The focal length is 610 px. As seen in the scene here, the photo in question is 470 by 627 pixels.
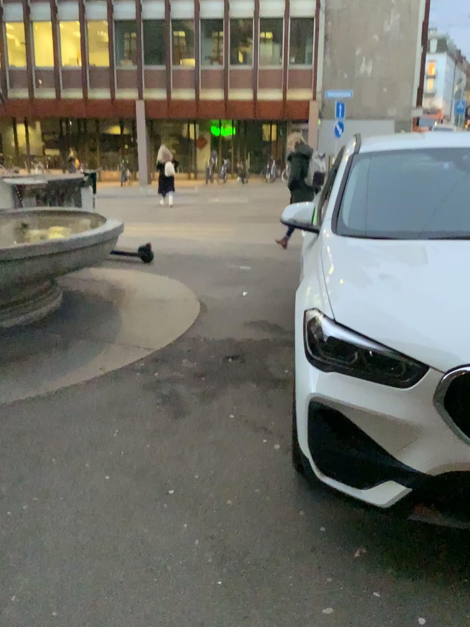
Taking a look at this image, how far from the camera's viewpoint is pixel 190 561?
2.23 m

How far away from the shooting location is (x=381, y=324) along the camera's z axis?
216cm

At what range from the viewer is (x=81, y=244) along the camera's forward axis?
4.79 metres

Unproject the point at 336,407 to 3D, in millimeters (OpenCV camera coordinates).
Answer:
(362, 336, 2189)

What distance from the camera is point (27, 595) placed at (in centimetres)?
205

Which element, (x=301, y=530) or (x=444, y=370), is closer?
(x=444, y=370)

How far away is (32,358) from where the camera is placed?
13.9ft

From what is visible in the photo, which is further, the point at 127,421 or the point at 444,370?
the point at 127,421

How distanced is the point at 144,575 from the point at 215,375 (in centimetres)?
192

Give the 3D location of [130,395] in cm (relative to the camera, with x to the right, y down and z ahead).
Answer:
(-63, 49, 368)

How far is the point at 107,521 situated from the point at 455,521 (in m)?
1.32

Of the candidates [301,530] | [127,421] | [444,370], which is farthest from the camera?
[127,421]

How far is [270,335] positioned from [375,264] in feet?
7.28

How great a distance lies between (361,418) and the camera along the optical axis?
2.13m

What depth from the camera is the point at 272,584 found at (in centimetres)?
211

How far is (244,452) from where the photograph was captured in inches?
119

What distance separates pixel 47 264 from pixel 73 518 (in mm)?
2506

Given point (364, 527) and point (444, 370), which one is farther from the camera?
point (364, 527)

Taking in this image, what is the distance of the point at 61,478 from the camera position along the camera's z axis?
9.06ft

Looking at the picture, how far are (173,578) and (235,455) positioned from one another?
35.5 inches

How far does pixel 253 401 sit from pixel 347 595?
5.33 ft

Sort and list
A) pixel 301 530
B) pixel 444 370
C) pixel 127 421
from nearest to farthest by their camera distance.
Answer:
pixel 444 370
pixel 301 530
pixel 127 421

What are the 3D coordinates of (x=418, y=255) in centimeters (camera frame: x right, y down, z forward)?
(81, -25, 266)
